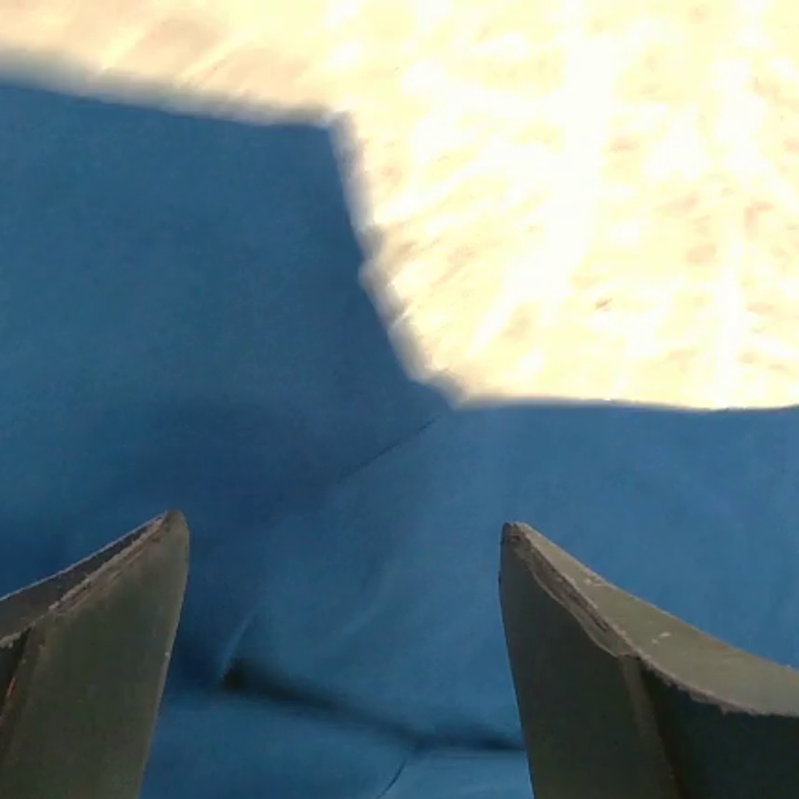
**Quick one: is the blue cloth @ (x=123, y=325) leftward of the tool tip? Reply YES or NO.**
YES

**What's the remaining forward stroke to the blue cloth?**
Approximately 0.112 metres.

